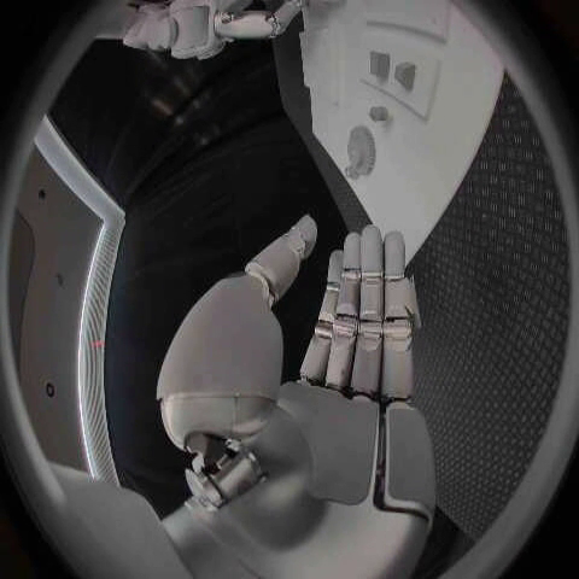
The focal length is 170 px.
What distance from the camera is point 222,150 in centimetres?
115.9

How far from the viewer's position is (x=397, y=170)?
0.155 m

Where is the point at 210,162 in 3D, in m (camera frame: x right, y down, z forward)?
(-0.696, -0.863, 1.127)

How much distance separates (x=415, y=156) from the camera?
118 millimetres

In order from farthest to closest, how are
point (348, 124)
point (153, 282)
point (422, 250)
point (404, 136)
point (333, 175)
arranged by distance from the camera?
point (153, 282) → point (333, 175) → point (348, 124) → point (422, 250) → point (404, 136)

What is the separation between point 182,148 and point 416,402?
181.0cm

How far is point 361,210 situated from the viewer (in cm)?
29.9

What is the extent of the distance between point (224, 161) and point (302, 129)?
2.926 feet

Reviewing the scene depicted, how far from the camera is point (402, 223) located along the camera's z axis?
181 millimetres

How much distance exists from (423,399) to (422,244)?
0.665 feet

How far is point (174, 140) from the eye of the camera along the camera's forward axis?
932 mm

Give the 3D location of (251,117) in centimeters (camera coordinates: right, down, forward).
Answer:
(-33.9, -114.2, 104.7)

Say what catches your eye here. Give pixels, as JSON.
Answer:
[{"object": "board", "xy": [448, 156]}]

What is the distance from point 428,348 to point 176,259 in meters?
1.146

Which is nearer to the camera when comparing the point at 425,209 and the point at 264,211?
the point at 425,209

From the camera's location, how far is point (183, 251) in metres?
0.865

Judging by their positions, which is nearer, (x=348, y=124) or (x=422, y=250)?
(x=422, y=250)

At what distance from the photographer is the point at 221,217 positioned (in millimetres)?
890
